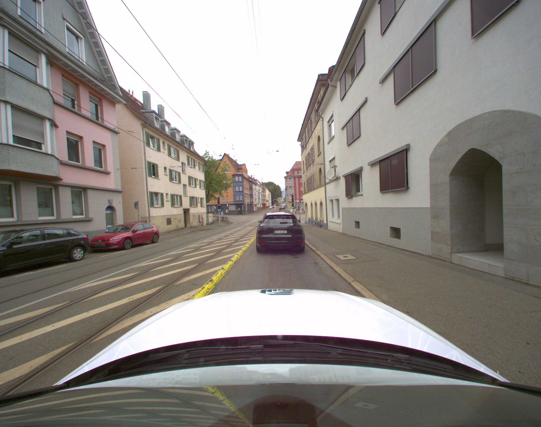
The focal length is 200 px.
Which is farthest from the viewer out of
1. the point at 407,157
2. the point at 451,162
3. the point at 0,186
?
the point at 0,186

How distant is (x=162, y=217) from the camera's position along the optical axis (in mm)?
21464

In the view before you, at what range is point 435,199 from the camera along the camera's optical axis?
535cm

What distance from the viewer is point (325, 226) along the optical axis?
18318 mm

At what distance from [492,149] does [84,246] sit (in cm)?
1345

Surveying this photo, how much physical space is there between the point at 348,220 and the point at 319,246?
3.79 meters

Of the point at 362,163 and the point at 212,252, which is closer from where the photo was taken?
the point at 212,252

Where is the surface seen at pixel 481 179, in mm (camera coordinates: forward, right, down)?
(5088, 5218, -805)

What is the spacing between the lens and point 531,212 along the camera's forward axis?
3.36 metres

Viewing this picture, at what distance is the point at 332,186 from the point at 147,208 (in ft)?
55.5

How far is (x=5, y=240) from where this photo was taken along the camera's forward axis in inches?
283

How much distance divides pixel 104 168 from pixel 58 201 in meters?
4.19

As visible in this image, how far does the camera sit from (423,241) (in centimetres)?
590

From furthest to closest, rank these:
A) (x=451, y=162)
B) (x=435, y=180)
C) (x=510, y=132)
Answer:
(x=435, y=180)
(x=451, y=162)
(x=510, y=132)

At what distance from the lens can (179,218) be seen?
2524cm

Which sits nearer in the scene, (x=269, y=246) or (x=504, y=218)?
(x=504, y=218)

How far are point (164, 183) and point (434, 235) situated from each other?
23.8m

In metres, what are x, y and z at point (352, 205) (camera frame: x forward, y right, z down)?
(11.29, 4.35, -0.39)

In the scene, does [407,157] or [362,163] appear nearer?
[407,157]

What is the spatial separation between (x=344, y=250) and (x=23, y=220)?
14.9m

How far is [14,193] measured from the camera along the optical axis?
383 inches

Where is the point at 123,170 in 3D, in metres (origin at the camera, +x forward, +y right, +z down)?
(18.80, -13.98, -3.89)

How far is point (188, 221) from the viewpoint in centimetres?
2823
